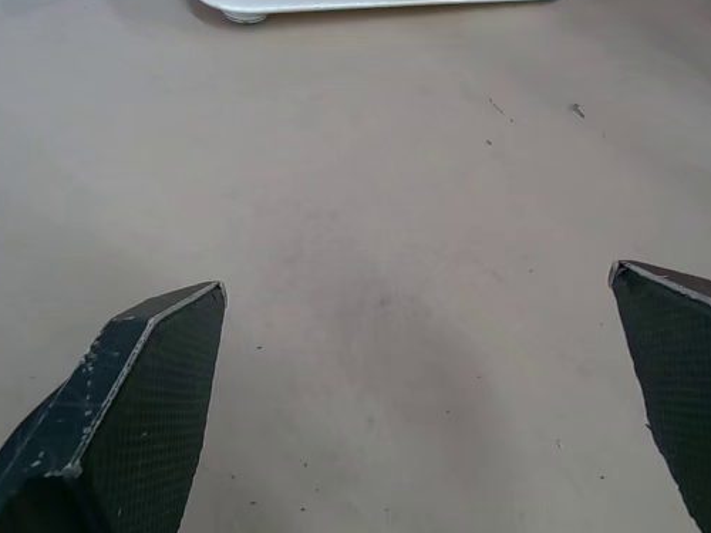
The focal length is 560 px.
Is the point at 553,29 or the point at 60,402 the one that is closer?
the point at 60,402

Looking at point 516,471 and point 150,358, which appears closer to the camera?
point 150,358

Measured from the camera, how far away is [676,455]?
8.0 centimetres

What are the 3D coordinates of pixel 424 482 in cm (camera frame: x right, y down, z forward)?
(1.6, 5.1, 13.2)

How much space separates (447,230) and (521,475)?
0.079 m

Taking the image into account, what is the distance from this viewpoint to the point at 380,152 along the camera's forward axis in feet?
0.661

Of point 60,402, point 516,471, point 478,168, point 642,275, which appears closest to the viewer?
point 60,402

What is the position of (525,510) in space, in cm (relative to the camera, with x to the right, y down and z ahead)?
(4.0, 5.8, 13.0)

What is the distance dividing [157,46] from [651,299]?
20.4 centimetres

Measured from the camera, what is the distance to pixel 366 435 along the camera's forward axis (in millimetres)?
137

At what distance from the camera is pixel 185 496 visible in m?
0.080

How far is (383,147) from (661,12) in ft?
0.705

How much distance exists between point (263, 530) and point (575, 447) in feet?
0.259

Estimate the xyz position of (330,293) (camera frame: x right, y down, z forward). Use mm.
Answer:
(-7, 8, 160)

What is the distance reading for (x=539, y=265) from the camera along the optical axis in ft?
0.585

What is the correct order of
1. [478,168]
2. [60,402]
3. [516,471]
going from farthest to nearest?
[478,168]
[516,471]
[60,402]

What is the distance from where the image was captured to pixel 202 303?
0.304ft

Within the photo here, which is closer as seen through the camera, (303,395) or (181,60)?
(303,395)

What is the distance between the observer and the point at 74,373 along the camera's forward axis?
0.219 ft

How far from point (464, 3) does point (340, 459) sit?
0.780ft

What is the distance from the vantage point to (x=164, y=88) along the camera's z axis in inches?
8.07

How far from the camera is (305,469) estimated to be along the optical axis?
5.10 inches

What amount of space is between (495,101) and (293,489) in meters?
0.175
